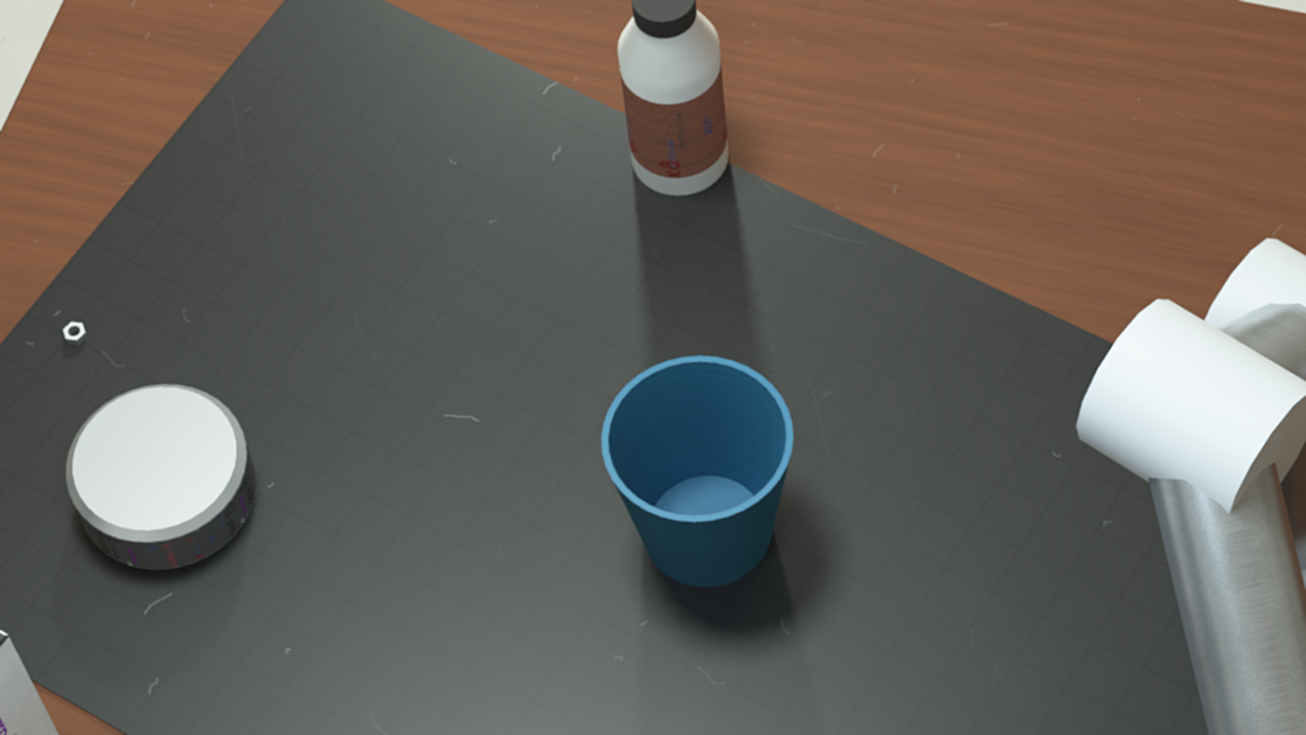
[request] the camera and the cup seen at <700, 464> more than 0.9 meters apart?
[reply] Yes.
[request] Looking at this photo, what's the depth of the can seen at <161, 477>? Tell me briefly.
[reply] The can seen at <161, 477> sits 1.55 meters from the camera.
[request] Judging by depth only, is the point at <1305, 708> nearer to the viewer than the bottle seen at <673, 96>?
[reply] Yes.
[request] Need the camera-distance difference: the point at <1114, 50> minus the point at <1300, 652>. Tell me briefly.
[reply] The depth of the point at <1114, 50> exceeds that of the point at <1300, 652> by 0.43 meters.
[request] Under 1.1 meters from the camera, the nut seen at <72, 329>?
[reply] No.
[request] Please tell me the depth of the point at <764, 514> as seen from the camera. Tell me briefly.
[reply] The point at <764, 514> has a depth from the camera of 1.49 meters.
